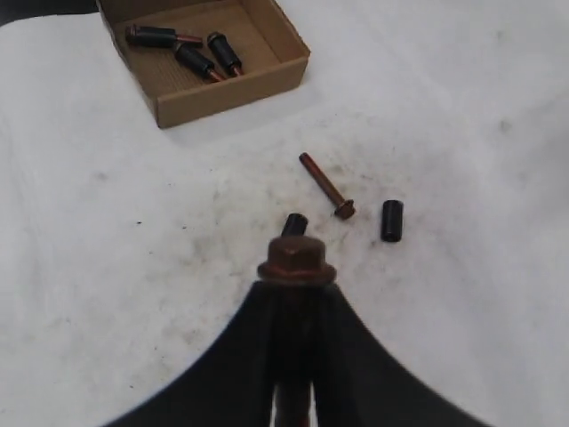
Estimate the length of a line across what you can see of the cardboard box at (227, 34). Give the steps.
Actual span: about 16.3 cm
Opposite edges: (127, 65), (285, 17)
Span in the image = sqrt((285 - 127)^2 + (65 - 17)^2) = 165 px
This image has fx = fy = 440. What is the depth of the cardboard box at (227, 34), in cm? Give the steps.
Depth = focal length * actual span / span in the image = 440 * 16.3 / 165 = 43.5 cm
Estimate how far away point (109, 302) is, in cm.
31.9
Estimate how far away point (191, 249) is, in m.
0.349
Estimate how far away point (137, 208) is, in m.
0.359
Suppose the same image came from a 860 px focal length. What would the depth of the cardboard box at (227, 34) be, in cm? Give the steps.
Depth = focal length * actual span / span in the image = 860 * 16.3 / 165 = 85.0 cm
